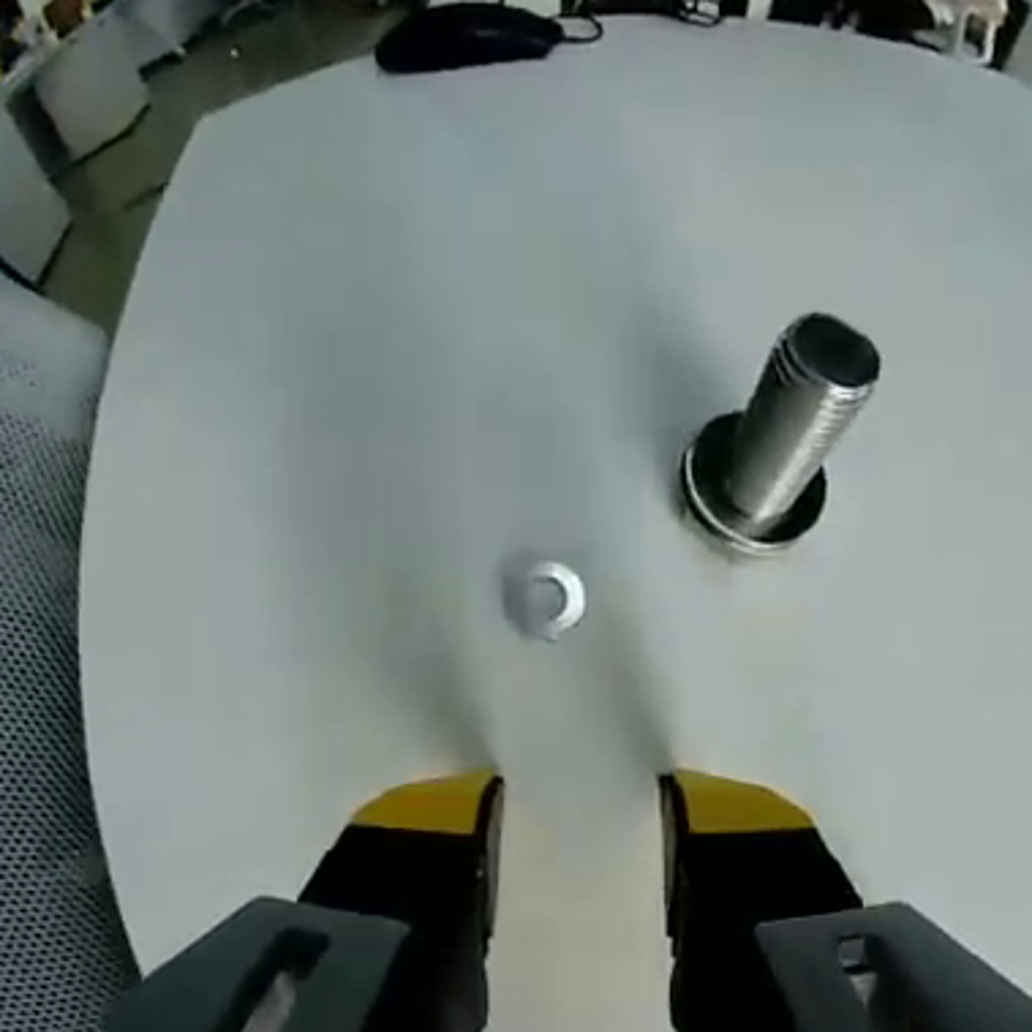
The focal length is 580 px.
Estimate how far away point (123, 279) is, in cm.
139.1
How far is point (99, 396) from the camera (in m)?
0.19
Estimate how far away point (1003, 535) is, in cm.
14.3
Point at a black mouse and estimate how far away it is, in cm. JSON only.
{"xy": [475, 34], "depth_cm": 23.8}
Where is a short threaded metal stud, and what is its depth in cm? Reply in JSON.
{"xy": [788, 428], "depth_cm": 9.9}
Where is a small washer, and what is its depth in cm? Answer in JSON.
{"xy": [545, 597], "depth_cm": 14.1}
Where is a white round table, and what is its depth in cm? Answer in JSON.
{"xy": [1006, 769], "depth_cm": 11.6}
